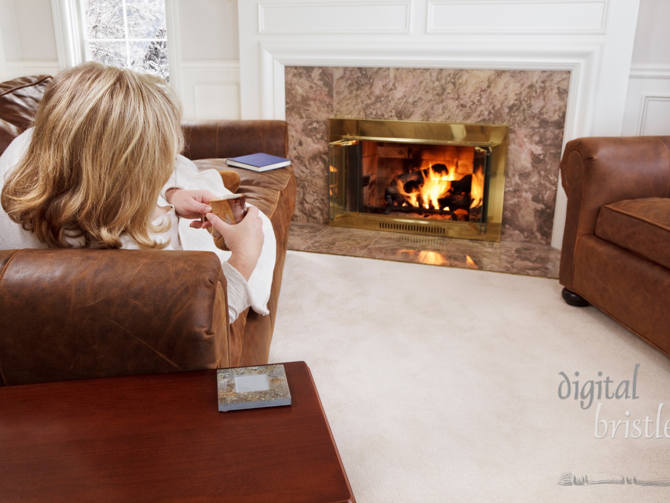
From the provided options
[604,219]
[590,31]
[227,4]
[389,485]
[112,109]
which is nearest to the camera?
[112,109]

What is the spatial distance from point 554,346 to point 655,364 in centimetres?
31

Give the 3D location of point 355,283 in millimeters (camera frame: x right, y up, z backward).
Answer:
(91, -142, -2462)

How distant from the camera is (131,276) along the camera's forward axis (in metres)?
0.80

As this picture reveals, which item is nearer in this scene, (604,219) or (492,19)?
(604,219)

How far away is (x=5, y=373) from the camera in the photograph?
82cm

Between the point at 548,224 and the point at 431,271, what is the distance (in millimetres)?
846

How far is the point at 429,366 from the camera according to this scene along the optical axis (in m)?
1.77

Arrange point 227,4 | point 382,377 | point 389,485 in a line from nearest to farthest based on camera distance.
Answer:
point 389,485 < point 382,377 < point 227,4

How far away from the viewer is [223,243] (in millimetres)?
1152

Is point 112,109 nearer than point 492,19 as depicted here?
Yes

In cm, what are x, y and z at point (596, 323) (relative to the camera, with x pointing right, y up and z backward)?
(99, -27, -208)

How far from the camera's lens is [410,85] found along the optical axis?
302 cm

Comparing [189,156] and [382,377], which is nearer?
[382,377]

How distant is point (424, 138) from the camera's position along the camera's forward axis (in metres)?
3.05

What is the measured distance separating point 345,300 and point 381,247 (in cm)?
76

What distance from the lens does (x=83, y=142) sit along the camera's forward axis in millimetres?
820

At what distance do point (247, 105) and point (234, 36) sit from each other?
427mm

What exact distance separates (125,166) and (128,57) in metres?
3.21

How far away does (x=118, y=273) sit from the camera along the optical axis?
0.80 meters

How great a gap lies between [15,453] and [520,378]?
1.45 m

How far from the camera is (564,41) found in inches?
106

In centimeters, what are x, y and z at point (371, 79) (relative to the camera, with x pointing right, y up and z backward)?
(20, 96, -307)
